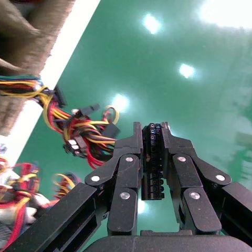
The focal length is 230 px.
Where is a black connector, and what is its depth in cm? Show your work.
Position in the image: (153, 163)
Edge pixels: (152, 200), (154, 123)
Apparent span = sqrt((154 - 152)**2 + (200 - 123)**2) = 77 px
Actual span ~ 4.8 cm
Distance from the camera = focal length * actual span / apparent span = 230 * 4.8 / 77 = 14.3 cm
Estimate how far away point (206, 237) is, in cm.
6.4
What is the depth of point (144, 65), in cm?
172.2
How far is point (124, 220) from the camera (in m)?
0.076
